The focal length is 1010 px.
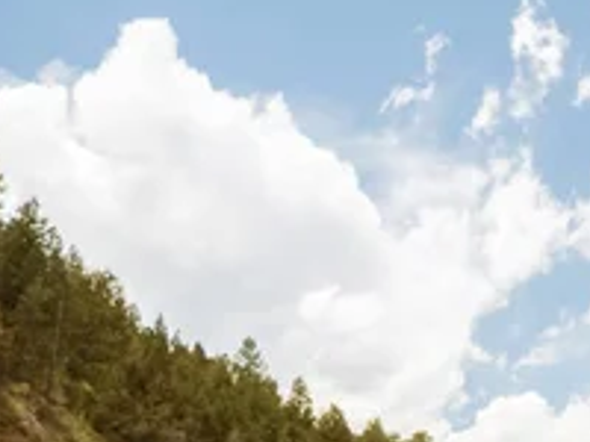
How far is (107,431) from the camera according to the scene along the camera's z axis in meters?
71.6

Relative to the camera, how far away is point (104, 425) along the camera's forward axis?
70866 millimetres

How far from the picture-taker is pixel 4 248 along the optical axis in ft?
225

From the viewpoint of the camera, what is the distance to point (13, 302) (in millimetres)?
66846

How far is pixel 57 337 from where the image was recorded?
65.9 meters

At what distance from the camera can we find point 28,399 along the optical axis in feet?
192

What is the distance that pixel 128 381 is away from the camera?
78.8 m
